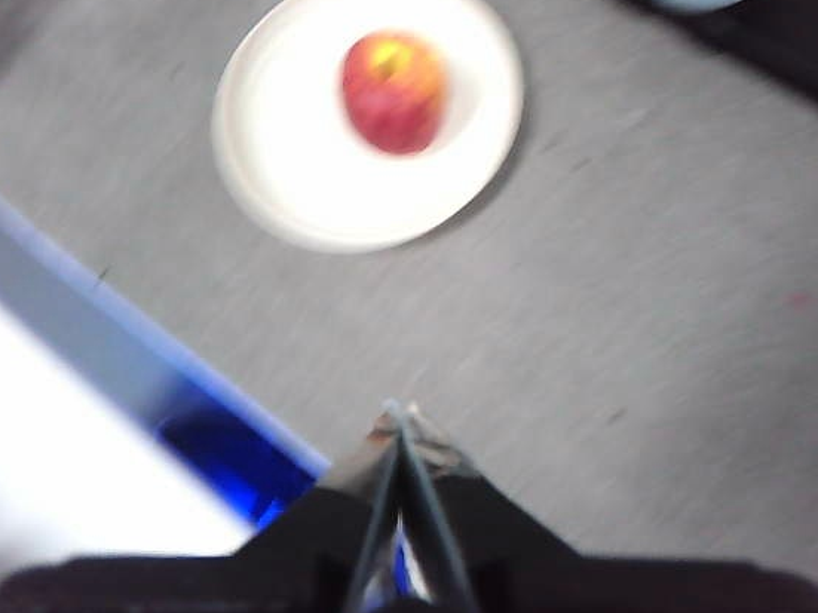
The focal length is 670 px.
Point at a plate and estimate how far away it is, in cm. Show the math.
Position in the image: (296, 165)
Edges: (270, 11), (464, 206)
Apparent span = √((464 − 270)² + (206 − 11)²) = 275 px
Actual span ≈ 19.9 cm
Distance from the camera = focal length × actual span ÷ apparent span = 670 × 19.9 ÷ 275 = 48.5 cm
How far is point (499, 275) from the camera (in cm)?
43.5
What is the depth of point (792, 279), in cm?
41.8
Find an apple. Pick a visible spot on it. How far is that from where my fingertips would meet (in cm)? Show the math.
Where the fingertips would meet: pixel (401, 425), depth ≈ 13.4 cm
Apple: pixel (395, 74), depth ≈ 40.3 cm
Ahead = object depth − fingertip depth = 40.3 − 13.4 = 26.9 cm
Right of the fingertips ≈ -0.4 cm
Down from the fingertips ≈ -15.9 cm
Total distance = √(ahead² + right² + down²) = √(26.9² + (-0.4)² + (-15.9)²) = 31.3 cm
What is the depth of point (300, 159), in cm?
46.6
